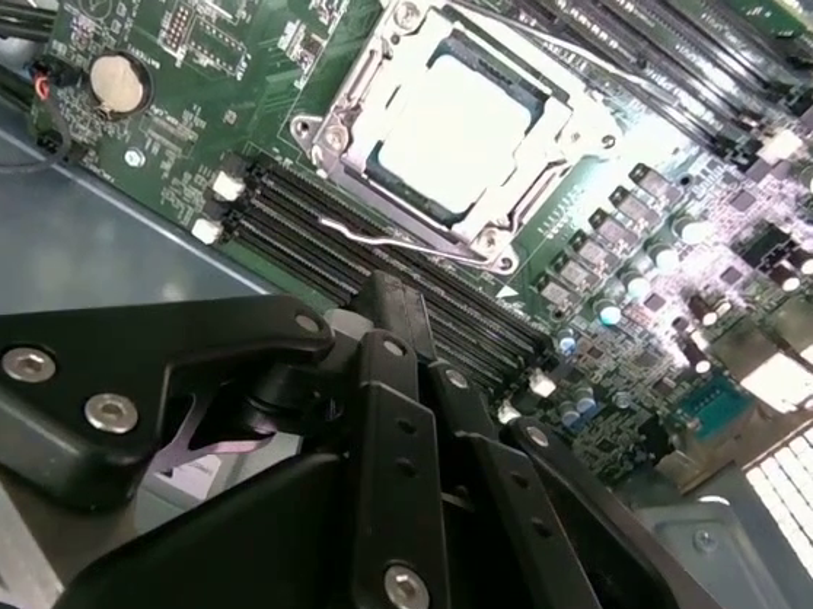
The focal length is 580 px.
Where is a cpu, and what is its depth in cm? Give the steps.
Pixel: (464, 126)
Edges: (412, 204), (497, 73)
Span in the image = √((497 - 412)² + (204 - 73)²) = 156 px
Actual span ≈ 5.3 cm
Depth = focal length × actual span / span in the image = 580 × 5.3 / 156 = 19.7 cm
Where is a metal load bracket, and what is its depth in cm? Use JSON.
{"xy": [325, 139], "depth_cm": 21.1}
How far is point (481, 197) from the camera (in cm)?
21.2
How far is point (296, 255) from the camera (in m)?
0.241
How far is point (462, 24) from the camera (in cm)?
18.8
